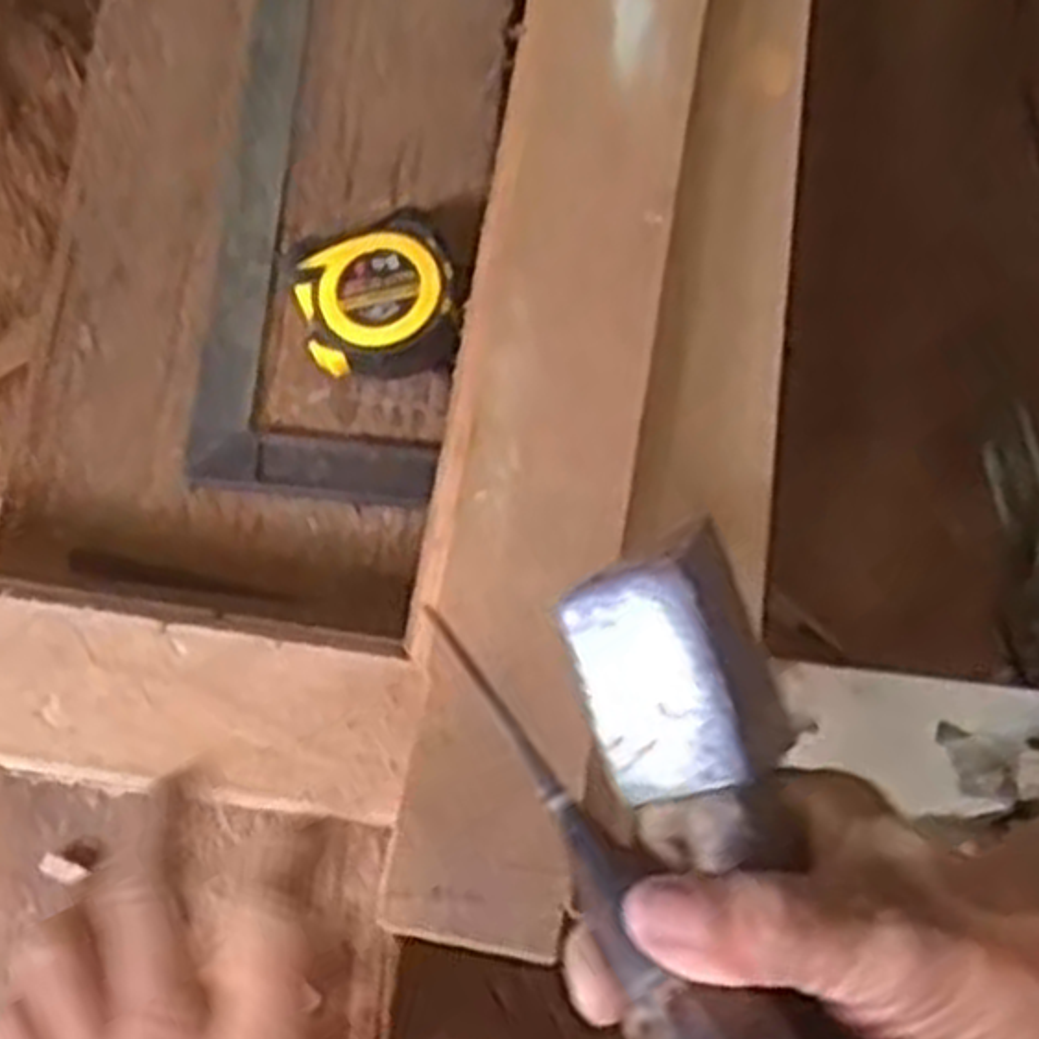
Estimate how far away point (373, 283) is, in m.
0.62
